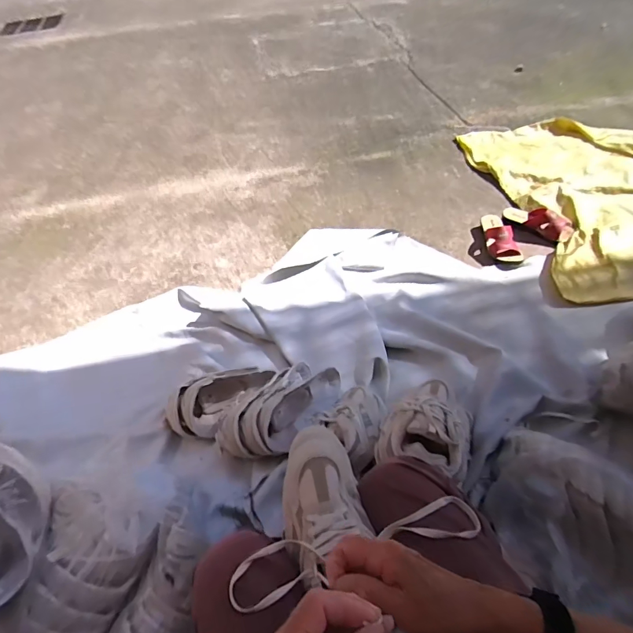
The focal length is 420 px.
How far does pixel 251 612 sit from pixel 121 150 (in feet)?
7.263

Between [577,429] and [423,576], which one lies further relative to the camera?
[577,429]

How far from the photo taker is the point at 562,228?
142.1 cm

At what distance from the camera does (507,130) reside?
2.039 metres

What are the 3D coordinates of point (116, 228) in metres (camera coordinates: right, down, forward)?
(-0.778, -0.344, 1.625)

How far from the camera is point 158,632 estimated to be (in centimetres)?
63.5

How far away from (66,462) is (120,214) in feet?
3.415

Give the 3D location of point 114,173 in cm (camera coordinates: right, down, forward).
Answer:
(-91.9, -65.3, 190.2)

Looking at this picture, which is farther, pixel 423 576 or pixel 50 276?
pixel 50 276

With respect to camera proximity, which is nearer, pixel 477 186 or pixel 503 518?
pixel 503 518

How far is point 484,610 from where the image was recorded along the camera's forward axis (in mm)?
317

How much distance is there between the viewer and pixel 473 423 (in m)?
0.949

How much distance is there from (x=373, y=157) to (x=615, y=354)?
1.276 m

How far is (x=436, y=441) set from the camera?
64.8 centimetres

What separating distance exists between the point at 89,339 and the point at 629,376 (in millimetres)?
1416

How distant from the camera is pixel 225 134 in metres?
2.176

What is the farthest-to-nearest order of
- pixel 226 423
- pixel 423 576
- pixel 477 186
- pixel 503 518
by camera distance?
pixel 477 186 → pixel 226 423 → pixel 503 518 → pixel 423 576

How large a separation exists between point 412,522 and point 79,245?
157.0 cm

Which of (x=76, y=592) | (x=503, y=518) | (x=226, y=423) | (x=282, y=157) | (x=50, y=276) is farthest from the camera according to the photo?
(x=282, y=157)

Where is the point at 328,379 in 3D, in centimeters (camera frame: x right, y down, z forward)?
(2.9, 15.1, 100.6)

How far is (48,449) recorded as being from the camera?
1027mm

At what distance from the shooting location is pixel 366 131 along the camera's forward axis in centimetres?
210.4

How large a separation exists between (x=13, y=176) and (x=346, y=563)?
2335mm
